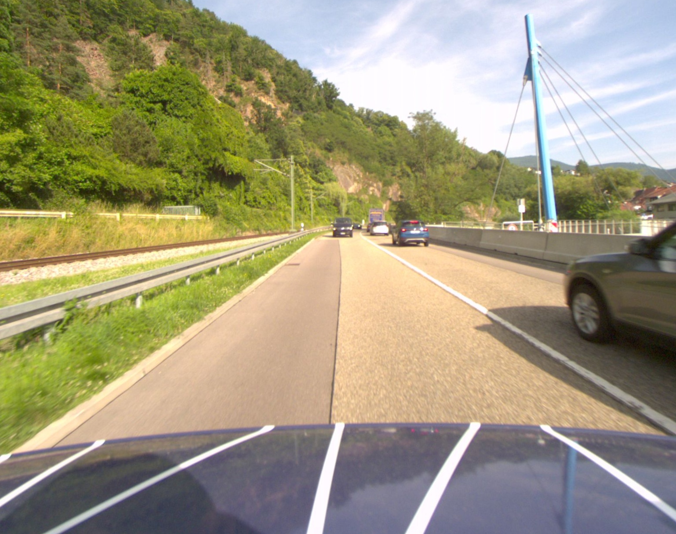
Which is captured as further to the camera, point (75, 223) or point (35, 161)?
point (35, 161)

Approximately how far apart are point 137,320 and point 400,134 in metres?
41.8

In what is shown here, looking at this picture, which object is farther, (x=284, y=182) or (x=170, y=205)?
(x=284, y=182)

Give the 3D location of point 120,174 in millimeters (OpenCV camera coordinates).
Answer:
(-15553, -6637, 28244)

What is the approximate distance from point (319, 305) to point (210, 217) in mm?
30404

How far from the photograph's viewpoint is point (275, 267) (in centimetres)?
1349

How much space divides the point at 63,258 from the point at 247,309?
568 inches

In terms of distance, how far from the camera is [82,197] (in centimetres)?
2569

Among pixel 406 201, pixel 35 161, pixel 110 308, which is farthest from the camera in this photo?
pixel 406 201

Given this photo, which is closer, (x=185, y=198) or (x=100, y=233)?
(x=100, y=233)

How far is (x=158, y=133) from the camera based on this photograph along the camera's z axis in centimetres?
3966

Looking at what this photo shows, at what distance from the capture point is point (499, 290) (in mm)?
9356

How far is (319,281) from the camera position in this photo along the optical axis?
11273 millimetres

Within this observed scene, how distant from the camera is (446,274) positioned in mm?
12094

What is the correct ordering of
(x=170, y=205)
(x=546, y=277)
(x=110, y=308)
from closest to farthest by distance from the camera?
(x=110, y=308)
(x=546, y=277)
(x=170, y=205)

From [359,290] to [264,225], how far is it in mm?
40940

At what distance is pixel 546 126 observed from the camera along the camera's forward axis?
27580mm

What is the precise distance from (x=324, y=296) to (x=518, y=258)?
8.74 metres

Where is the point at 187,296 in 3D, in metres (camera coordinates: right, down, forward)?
(-2.95, 0.57, 8.02)

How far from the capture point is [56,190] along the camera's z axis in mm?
23615

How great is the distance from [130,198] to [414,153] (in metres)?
30.3

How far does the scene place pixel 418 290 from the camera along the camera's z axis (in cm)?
955

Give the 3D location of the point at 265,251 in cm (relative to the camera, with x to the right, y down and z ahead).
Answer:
(-297, -68, 1664)
